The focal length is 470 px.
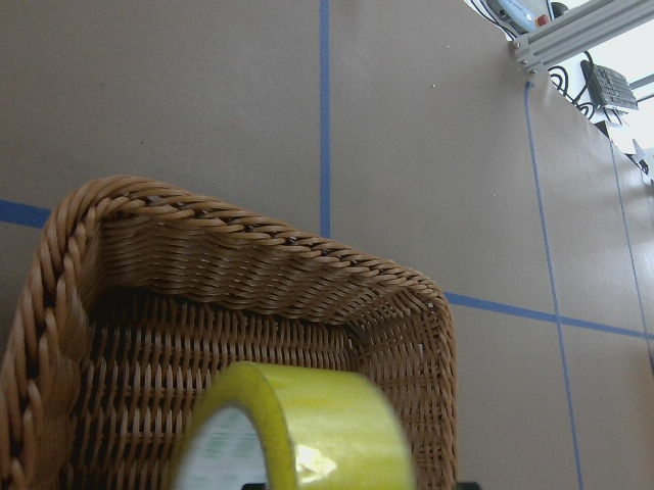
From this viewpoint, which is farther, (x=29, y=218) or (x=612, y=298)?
(x=612, y=298)

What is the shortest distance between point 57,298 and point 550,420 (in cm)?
53.8

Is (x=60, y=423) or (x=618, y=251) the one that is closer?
(x=60, y=423)

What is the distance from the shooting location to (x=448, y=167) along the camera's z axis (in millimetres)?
497

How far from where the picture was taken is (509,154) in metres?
0.609

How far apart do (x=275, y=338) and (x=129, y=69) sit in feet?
0.585

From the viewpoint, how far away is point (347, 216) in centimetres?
37.4

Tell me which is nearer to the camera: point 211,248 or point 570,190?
point 211,248

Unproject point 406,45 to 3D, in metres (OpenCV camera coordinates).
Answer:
(0.082, -0.209, 0.490)

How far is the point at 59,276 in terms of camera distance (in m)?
0.167

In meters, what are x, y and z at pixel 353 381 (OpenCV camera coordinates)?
(0.009, 0.049, 0.172)

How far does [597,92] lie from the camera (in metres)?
1.333

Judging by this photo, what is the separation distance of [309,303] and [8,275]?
155 millimetres

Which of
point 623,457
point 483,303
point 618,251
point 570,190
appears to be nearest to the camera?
point 483,303

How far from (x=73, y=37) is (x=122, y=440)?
0.210 metres

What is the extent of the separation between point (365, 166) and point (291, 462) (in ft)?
0.991

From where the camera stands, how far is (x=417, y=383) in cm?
30.7

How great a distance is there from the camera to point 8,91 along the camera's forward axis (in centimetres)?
22.8

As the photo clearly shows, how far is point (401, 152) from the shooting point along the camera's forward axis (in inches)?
17.48

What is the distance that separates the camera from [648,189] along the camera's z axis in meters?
1.114

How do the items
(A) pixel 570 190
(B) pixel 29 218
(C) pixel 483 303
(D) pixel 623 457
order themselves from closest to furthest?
1. (B) pixel 29 218
2. (C) pixel 483 303
3. (D) pixel 623 457
4. (A) pixel 570 190

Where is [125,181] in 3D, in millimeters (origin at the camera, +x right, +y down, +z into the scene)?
(-80, -26, 189)

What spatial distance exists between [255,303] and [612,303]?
0.706 m
